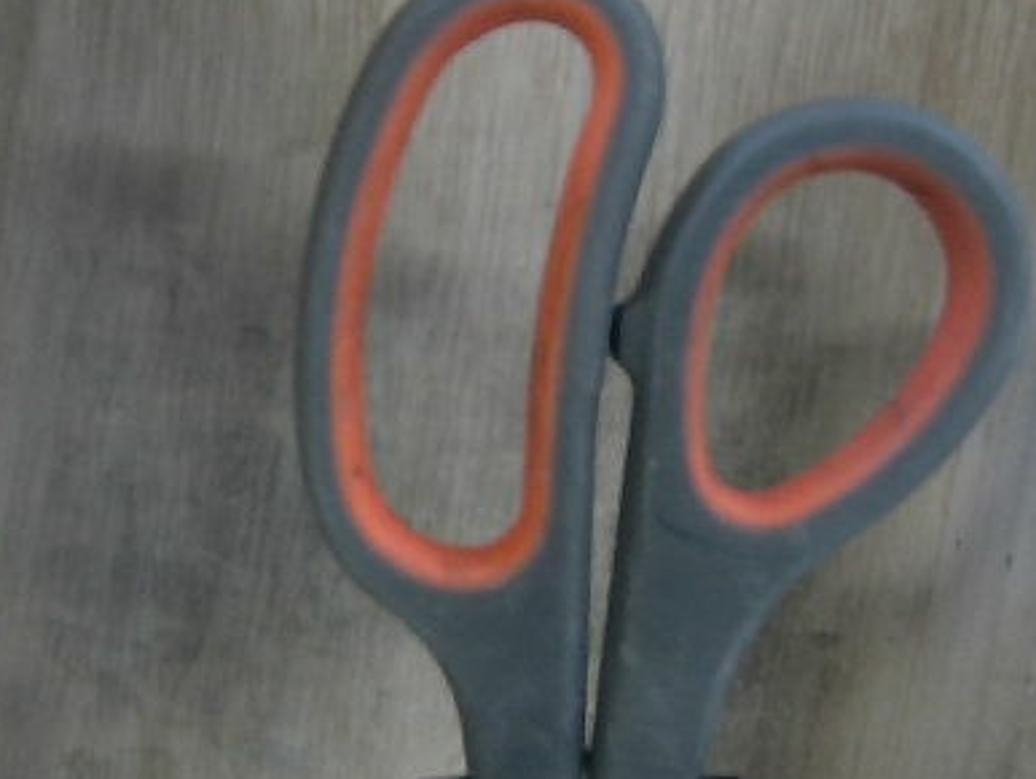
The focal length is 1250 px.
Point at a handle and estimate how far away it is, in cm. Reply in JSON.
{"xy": [495, 608], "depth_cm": 13.6}
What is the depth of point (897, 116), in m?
0.134
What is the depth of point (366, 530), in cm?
13.8
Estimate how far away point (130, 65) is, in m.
0.189
